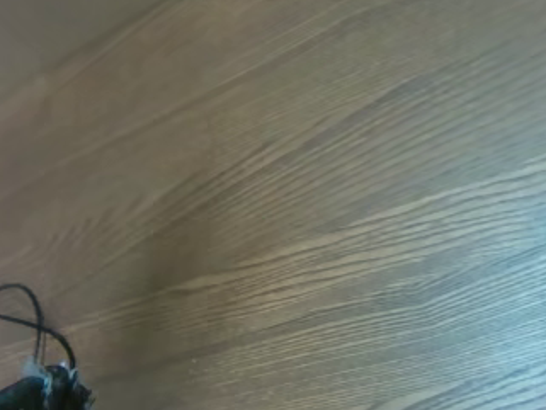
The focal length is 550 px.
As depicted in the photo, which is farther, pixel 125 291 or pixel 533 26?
pixel 125 291

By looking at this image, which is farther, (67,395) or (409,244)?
(409,244)

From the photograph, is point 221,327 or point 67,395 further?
point 221,327

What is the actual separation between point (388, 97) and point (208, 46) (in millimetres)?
259

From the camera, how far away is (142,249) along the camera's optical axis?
0.674 metres

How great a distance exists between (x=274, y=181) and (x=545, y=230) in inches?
10.99

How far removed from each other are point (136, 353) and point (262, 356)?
0.539 feet

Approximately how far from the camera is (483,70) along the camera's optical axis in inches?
19.32

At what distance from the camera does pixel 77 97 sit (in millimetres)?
804

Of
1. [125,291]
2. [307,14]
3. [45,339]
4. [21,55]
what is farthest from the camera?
[21,55]

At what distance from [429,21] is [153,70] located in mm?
365

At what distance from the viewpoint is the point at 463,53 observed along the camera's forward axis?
0.506 m

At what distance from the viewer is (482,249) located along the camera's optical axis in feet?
1.499

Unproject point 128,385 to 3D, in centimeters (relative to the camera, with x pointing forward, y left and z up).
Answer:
(63.8, 15.4, -19.7)

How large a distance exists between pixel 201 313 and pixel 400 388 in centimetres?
23.3

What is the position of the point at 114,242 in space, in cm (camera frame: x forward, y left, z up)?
(70.0, 18.4, -4.4)

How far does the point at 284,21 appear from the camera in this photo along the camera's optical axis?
2.083 feet

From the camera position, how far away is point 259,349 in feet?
1.828

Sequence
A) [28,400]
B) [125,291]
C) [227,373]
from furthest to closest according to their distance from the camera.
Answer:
[125,291], [227,373], [28,400]

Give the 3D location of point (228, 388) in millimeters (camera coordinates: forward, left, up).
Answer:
(567, 41, -183)

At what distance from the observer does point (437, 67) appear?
0.517 meters

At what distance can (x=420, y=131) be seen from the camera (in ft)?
1.682

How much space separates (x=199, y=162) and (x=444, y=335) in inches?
13.45
